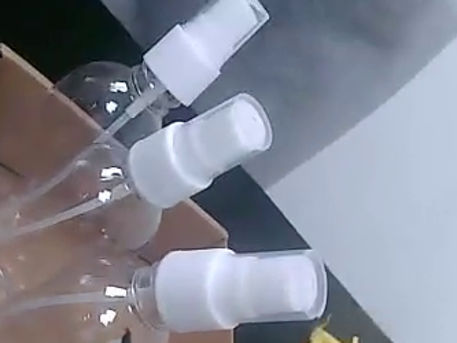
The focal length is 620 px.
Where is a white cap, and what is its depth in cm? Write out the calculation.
Pixel: (187, 58)
Endpoints: (189, 20), (227, 58)
Apparent span = √((227 − 189)² + (58 − 20)²) = 54 px
True span ≈ 1.8 cm
Depth = focal length × true span / apparent span = 620 × 1.8 / 54 = 20.7 cm
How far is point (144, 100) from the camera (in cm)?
22.7
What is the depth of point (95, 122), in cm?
23.6
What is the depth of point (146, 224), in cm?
21.2
